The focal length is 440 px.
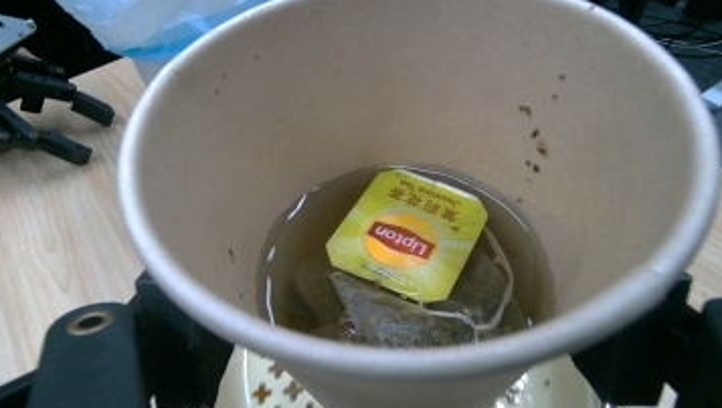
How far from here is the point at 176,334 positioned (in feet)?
0.231

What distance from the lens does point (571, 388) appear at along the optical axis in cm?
15.2

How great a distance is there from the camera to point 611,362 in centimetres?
7.4

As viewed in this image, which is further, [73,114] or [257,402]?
[73,114]

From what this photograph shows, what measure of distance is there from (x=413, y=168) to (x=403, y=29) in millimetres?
46

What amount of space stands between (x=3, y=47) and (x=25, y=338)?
23.9cm

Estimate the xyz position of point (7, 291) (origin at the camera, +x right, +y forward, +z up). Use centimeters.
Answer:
(-27.3, 33.1, -6.8)

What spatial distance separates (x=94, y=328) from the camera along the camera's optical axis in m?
0.064

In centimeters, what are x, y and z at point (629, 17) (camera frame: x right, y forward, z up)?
(90.8, 148.3, 63.3)

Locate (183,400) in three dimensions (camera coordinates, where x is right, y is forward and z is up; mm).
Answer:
(-31, 75, -34)

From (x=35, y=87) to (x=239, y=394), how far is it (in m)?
0.409

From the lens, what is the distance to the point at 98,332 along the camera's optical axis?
0.062 metres

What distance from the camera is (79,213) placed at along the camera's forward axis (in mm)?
381

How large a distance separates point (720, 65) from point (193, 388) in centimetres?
205.3

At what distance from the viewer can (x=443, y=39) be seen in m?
0.090

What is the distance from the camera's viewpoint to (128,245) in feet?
1.163

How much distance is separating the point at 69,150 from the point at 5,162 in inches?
3.59

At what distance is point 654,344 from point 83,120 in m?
0.545

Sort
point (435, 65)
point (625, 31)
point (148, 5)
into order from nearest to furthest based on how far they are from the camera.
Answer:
point (625, 31)
point (435, 65)
point (148, 5)

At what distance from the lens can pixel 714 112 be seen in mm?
1414

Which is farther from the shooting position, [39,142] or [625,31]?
[39,142]

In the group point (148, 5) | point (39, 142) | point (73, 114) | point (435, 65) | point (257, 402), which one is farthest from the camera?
point (73, 114)
